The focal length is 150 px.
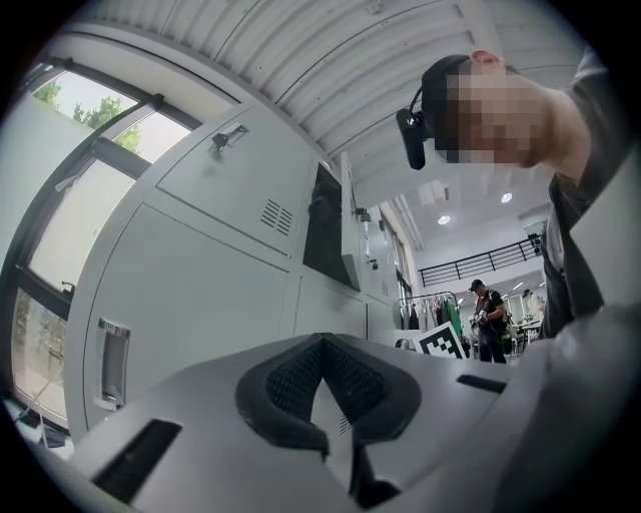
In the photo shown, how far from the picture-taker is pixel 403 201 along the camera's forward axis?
13.154ft

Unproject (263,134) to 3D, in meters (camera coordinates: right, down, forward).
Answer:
(-0.149, -0.333, 0.329)

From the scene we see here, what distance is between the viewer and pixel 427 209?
4.071m

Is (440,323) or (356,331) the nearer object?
(356,331)

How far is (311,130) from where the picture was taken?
47.49 inches

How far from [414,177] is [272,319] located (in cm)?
175.5

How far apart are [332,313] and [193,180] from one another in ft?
1.245

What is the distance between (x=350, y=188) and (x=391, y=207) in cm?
444.4

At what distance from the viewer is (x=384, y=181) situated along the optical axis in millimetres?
1489

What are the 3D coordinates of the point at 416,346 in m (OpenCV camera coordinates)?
(0.124, 0.113, 0.158)

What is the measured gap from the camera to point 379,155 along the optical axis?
4.410ft

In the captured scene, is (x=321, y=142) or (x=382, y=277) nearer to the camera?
(x=382, y=277)

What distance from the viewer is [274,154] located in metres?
0.344

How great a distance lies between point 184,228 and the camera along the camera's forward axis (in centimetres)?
16.6

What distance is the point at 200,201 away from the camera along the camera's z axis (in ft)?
0.622

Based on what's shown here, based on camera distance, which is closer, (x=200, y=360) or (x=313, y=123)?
(x=200, y=360)

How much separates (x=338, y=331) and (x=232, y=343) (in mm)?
245
